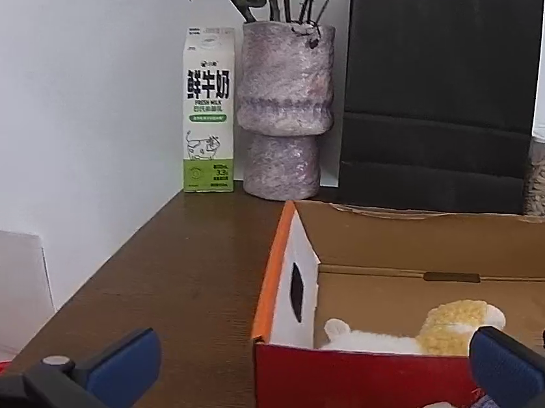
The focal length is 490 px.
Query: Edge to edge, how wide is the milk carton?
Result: 6.9 cm
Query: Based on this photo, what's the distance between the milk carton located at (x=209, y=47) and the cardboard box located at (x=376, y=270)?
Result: 37.7 cm
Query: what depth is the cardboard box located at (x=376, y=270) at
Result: 46.5 cm
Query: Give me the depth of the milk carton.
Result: 62.1 cm
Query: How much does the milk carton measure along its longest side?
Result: 23.1 cm
